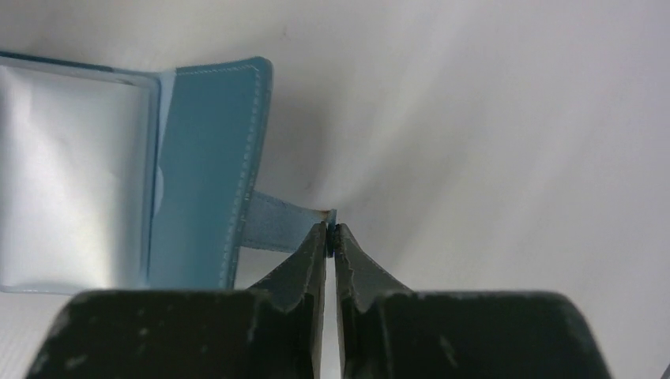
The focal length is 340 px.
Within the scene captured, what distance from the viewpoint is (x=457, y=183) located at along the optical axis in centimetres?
19.0

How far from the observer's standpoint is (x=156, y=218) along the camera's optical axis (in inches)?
5.92

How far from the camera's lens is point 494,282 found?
200 millimetres

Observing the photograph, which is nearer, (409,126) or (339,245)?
(339,245)

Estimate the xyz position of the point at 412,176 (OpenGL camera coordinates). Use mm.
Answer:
(43, 8, -185)

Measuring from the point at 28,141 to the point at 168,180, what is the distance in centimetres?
6.1

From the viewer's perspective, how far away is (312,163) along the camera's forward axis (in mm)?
175

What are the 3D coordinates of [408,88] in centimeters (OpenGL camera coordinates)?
(3.9, 5.4, -17.9)

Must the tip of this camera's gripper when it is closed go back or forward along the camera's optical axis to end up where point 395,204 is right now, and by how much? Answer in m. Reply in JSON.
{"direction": "forward", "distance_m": 0.035}

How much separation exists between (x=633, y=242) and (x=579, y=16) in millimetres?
142

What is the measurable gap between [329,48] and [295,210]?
83 mm

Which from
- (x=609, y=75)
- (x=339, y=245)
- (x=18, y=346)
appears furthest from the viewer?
(x=609, y=75)

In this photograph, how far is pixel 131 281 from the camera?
155mm

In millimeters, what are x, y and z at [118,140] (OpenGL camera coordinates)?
(-93, 22, -147)

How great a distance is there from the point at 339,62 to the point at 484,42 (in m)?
0.081

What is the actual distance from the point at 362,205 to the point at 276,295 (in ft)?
0.368

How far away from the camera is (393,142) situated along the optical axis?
18.1cm

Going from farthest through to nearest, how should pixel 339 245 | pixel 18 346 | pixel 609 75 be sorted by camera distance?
pixel 609 75 → pixel 18 346 → pixel 339 245

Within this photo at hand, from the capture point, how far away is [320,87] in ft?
0.563

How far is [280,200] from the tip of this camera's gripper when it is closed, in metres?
0.036

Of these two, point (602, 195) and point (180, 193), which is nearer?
point (180, 193)

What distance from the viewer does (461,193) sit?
0.625ft

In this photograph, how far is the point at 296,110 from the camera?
171 mm

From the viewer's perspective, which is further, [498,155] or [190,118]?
[498,155]

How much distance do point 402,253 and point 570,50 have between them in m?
0.150

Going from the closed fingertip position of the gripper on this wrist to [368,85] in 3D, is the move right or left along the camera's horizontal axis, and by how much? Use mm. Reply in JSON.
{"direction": "right", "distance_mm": 20}

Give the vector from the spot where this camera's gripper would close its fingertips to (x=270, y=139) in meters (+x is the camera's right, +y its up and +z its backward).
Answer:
(-0.030, 0.042, -0.021)
